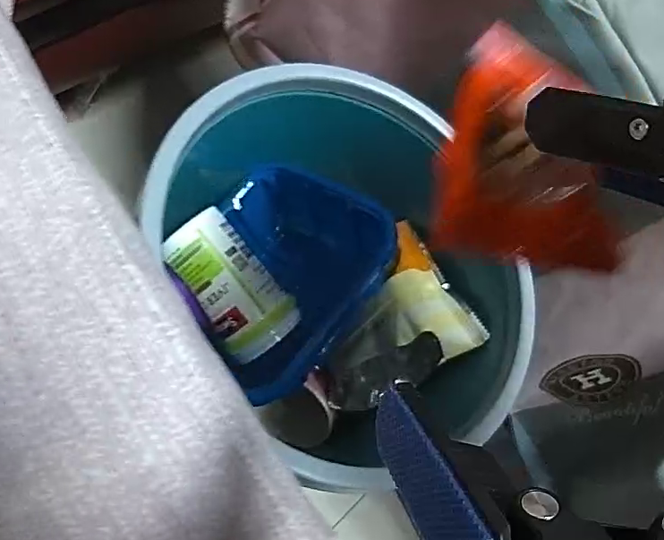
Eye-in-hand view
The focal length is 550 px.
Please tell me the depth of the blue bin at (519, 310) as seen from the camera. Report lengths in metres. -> Roughly 0.318 m.
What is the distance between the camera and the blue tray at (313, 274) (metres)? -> Roughly 0.385 m.
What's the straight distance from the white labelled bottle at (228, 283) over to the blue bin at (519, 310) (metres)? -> Roughly 0.175 m.
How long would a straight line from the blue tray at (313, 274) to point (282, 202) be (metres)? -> Roughly 0.055 m.
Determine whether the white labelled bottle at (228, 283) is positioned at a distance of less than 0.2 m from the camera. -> No.
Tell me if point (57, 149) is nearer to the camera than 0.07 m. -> No.
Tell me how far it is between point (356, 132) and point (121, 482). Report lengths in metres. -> Roughly 0.269 m.
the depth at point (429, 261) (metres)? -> Roughly 0.374 m.
